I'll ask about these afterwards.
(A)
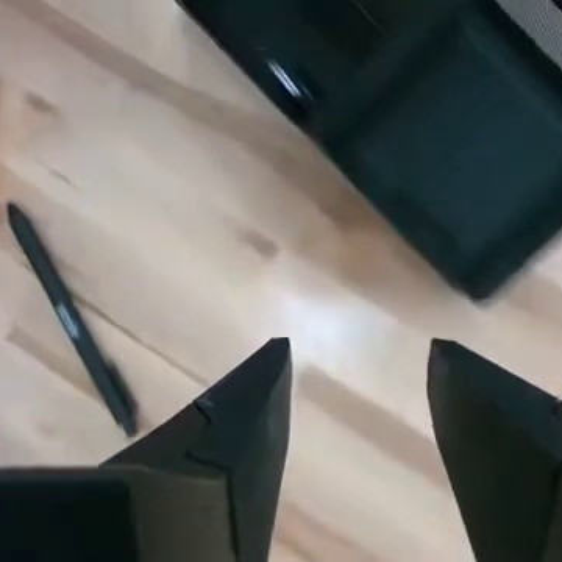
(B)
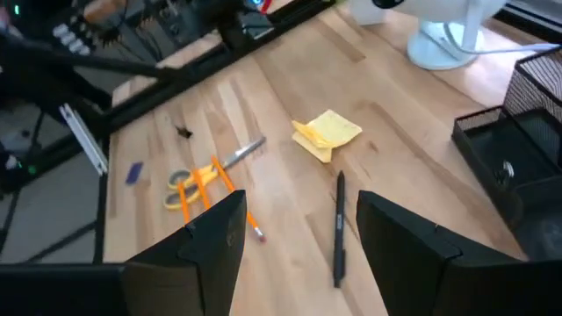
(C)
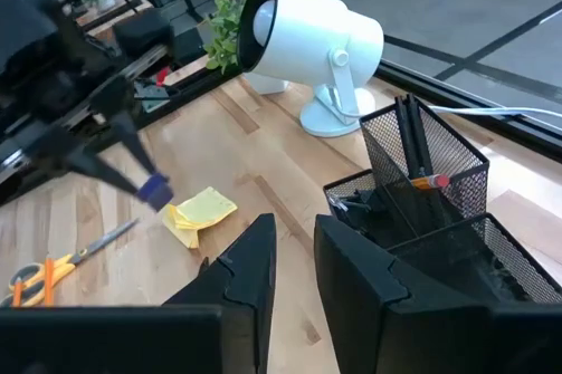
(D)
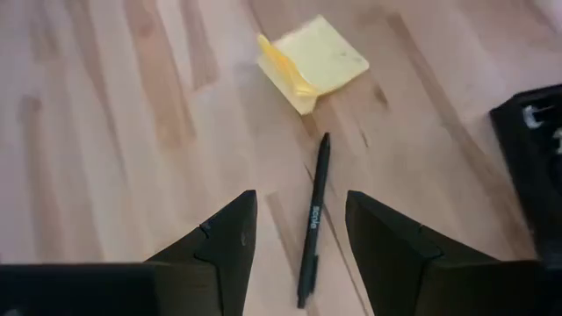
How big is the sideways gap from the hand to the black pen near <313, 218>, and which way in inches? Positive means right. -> 0.6
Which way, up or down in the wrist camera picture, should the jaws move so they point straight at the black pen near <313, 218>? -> down
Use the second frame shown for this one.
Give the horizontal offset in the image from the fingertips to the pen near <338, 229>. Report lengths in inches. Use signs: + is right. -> 2.3
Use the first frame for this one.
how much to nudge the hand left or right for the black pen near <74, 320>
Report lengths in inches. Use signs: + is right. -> -5.7
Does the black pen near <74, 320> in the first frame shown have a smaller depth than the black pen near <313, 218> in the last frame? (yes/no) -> No
